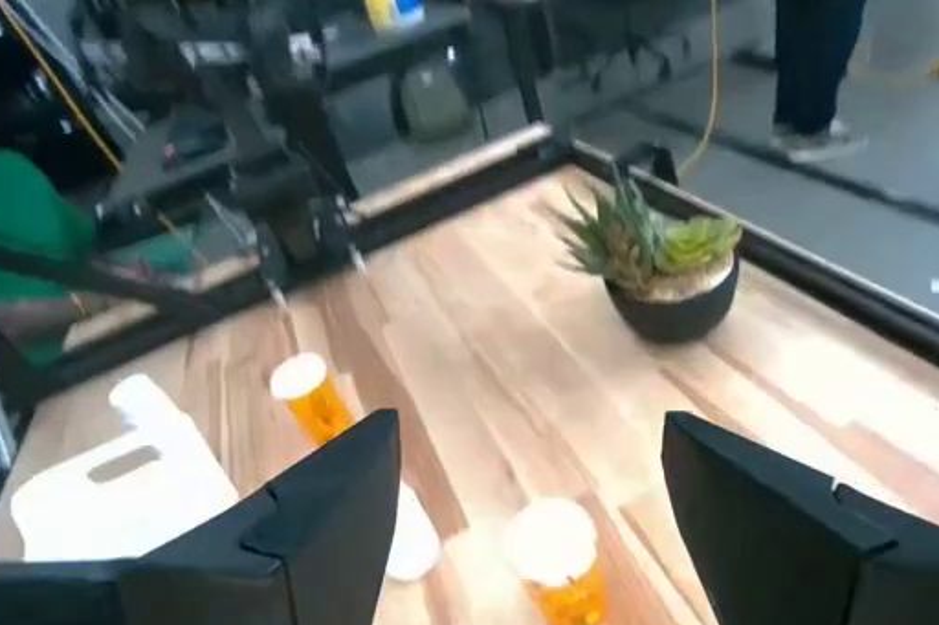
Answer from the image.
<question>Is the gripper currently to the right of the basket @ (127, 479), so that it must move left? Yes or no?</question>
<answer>Yes.</answer>
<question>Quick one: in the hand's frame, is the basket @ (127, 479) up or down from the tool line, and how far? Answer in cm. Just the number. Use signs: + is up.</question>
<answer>-20.5</answer>
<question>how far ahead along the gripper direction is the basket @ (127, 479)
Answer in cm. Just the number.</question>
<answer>28.1</answer>
